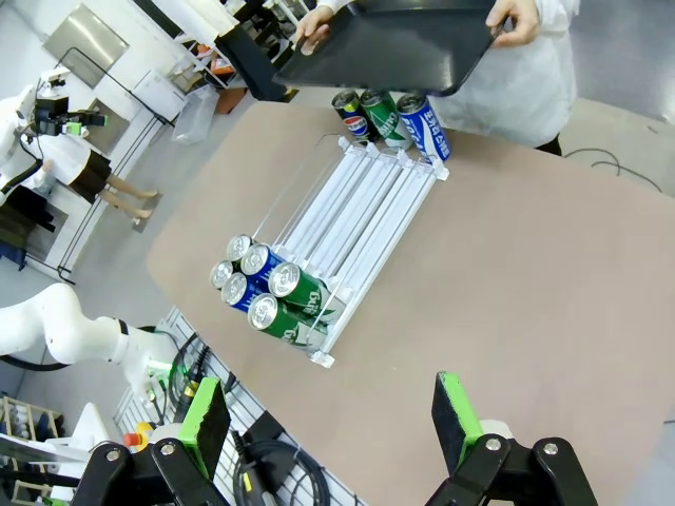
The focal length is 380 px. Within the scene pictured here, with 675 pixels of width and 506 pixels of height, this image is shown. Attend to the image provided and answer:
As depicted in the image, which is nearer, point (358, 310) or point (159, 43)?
point (358, 310)

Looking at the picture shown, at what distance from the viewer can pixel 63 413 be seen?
271.1 centimetres

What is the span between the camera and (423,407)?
1.595 ft

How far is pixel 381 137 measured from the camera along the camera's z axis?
2.414 feet

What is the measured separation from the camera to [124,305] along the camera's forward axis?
108.85 inches

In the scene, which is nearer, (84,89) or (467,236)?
(467,236)

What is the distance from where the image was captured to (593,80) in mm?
1437

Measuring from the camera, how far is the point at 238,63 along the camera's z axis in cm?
228.9

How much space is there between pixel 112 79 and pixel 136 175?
3.864 feet

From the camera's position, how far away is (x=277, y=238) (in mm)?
765

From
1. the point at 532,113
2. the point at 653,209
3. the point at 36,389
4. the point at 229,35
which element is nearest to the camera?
the point at 653,209

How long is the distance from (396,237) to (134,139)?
173.35 inches

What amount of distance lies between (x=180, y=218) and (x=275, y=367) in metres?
0.58

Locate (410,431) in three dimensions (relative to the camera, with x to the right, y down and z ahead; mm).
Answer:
(99, 229, 479)

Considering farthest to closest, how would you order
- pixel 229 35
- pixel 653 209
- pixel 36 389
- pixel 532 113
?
pixel 36 389 → pixel 229 35 → pixel 532 113 → pixel 653 209

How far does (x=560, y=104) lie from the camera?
604 mm

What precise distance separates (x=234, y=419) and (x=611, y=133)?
5.814 feet

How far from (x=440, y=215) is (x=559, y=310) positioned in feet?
0.79

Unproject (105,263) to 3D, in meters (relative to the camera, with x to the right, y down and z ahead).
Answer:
(-2.281, 0.013, 3.321)

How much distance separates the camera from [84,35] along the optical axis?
117.64 inches

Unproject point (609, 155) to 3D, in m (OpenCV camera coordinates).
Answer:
(1.139, -0.446, 1.290)

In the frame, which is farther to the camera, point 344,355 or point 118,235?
point 118,235

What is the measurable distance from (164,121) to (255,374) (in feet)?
13.74
